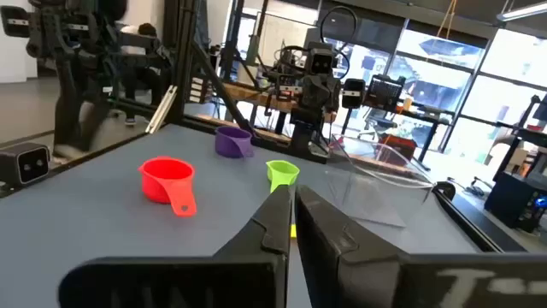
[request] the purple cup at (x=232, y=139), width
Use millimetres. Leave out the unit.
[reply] 83
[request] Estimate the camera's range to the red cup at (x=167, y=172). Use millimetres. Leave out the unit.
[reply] 463
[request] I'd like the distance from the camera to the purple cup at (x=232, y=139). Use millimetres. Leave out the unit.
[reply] 647
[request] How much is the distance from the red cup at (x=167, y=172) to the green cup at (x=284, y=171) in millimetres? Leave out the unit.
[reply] 255
